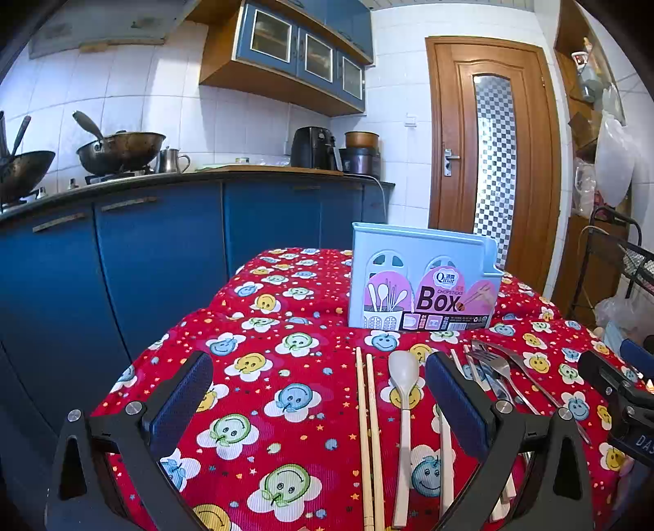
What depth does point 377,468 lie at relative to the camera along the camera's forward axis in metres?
0.116

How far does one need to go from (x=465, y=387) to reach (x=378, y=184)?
1.451 metres

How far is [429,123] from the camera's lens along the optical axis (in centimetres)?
129.7

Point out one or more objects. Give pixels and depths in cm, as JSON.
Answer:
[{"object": "cream spoon", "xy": [403, 404], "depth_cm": 16.2}]

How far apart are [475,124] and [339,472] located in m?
1.744

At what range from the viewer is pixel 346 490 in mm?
104

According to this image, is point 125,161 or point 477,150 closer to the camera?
point 125,161

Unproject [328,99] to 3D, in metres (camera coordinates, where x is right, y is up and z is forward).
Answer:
(0.043, 1.111, 1.273)

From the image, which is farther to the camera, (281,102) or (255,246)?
(281,102)

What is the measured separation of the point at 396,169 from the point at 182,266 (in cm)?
145.8

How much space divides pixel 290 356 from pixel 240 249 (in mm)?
624

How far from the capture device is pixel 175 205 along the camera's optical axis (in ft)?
1.853

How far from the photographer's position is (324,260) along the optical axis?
50.3 centimetres

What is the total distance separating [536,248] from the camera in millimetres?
1114

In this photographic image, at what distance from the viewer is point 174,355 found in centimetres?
20.4

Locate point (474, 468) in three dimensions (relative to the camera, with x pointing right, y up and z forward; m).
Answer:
(0.093, -0.116, 0.100)

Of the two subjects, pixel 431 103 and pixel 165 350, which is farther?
pixel 431 103

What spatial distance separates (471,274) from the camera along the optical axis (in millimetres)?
244
